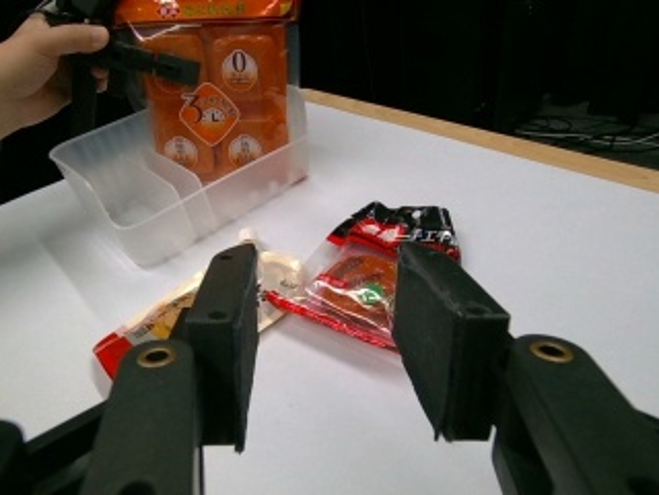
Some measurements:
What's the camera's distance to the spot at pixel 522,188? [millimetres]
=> 431 millimetres
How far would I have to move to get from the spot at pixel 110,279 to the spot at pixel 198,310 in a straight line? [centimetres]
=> 36.2 centimetres
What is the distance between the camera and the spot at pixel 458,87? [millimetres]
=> 1699 millimetres
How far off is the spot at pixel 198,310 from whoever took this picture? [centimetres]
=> 7.3 centimetres
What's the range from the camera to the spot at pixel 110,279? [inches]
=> 15.3 inches
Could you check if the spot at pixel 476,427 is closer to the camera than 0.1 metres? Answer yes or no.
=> Yes
